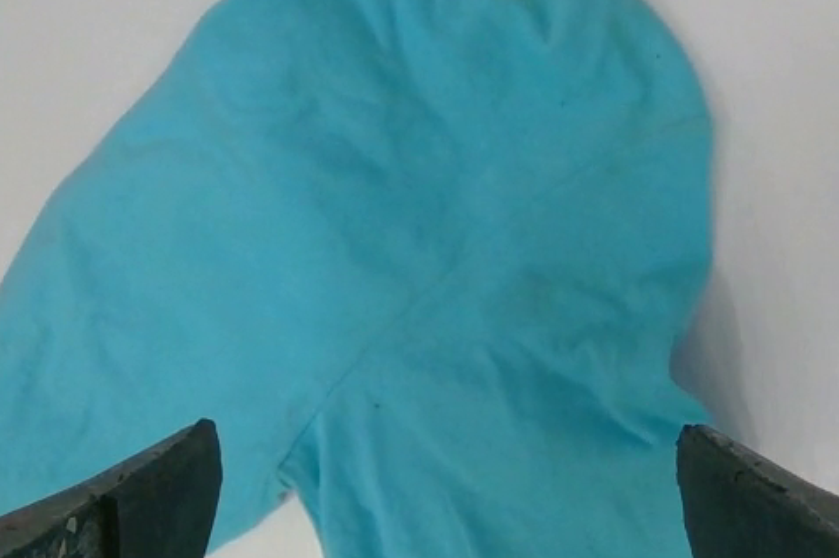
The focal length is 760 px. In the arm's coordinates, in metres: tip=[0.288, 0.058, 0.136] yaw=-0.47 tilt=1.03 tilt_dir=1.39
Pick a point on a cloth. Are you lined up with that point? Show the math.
Cloth: at (360, 260)
Where the gripper would land if lowered straight down: (605, 429)
Offset right in the image: about -0.097 m
Offset up in the image: about 0.065 m
Image right, in the arm's axes = (cos(yaw), sin(yaw)) = (cos(-0.47), sin(-0.47)) = (0.892, -0.453)
Image up, in the arm's axes = (-sin(yaw), cos(yaw)) = (0.453, 0.892)
Move = offset right * image right + offset up * image up = -0.097 * (0.892, -0.453) + 0.065 * (0.453, 0.892) = (-0.057, 0.102) m
New position = tip + move = (0.288, 0.058) + (-0.057, 0.102) = (0.231, 0.160) m
Length of the move = sqrt((-0.057)^2 + 0.102^2) = 0.117 m
Lined up (within 0.02 m)? 0.117 >= 0.02, so no
